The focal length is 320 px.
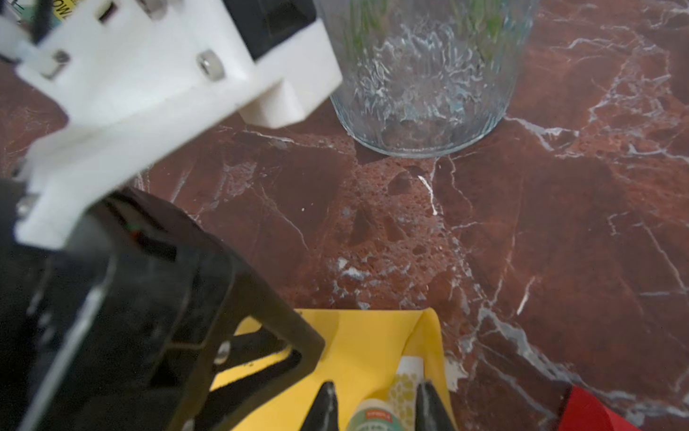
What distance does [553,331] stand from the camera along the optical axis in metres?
0.14

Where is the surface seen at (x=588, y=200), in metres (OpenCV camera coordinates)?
(0.134, -0.008, 0.162)

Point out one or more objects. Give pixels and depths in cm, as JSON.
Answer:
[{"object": "yellow envelope", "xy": [363, 339], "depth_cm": 15.2}]

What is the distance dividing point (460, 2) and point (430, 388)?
13.2 centimetres

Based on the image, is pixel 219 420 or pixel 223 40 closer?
pixel 223 40

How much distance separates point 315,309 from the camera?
0.548 ft

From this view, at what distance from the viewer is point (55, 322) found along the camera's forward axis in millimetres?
57

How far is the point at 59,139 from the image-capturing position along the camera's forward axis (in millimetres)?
82

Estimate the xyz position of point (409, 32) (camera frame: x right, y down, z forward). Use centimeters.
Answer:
(2.8, -7.3, 13.3)

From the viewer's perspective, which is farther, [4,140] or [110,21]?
[4,140]

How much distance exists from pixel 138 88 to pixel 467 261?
0.15 m

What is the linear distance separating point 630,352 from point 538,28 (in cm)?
21.8

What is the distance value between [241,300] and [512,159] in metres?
0.17

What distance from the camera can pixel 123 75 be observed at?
0.08m

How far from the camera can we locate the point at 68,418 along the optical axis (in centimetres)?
5.1

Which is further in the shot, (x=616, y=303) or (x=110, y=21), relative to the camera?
(x=616, y=303)

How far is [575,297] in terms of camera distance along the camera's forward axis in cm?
14.2

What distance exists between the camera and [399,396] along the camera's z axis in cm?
13.7
